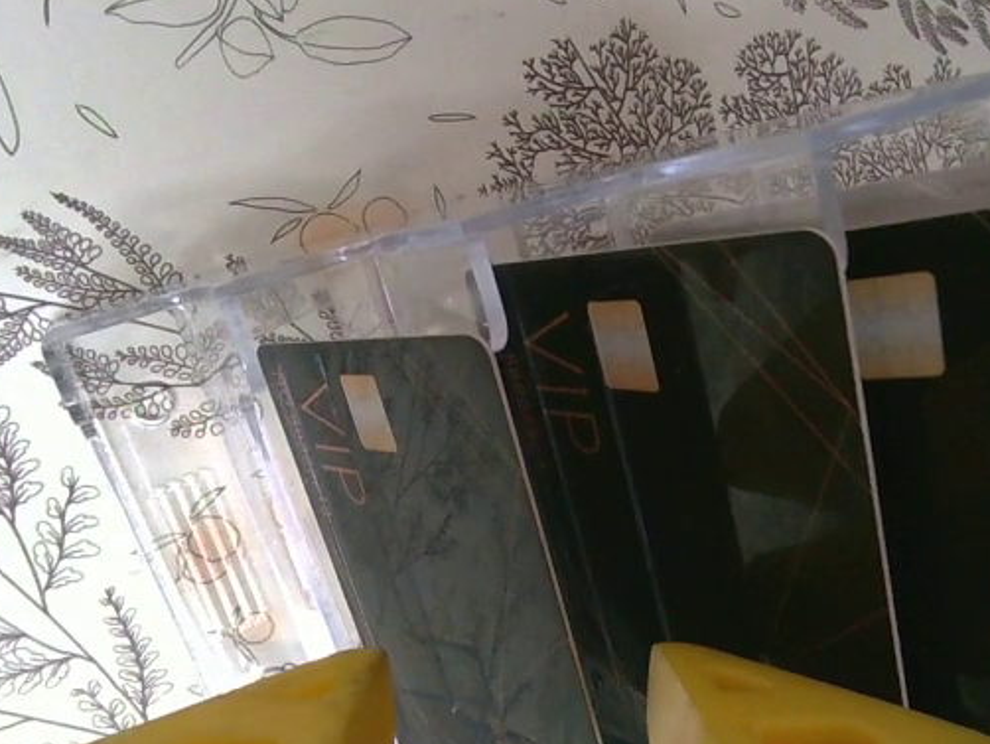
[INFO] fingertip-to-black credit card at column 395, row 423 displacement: left 2 centimeters / up 2 centimeters / forward 3 centimeters
